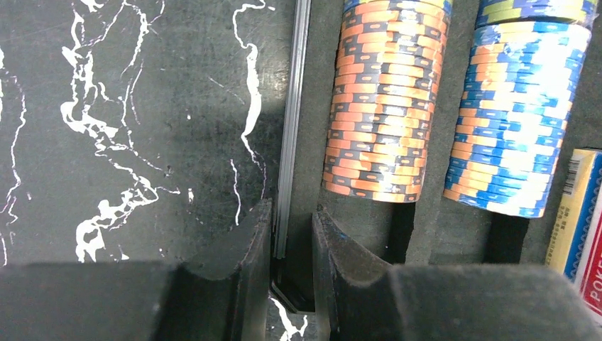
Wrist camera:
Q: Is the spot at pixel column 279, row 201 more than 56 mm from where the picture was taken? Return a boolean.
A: True
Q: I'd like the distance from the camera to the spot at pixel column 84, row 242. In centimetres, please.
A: 18.0
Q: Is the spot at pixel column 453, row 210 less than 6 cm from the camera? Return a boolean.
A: False
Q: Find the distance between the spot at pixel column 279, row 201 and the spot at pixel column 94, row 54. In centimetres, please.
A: 13.0
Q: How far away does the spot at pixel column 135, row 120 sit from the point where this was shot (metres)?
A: 0.168
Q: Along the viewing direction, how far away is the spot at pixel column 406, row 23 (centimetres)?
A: 10.1
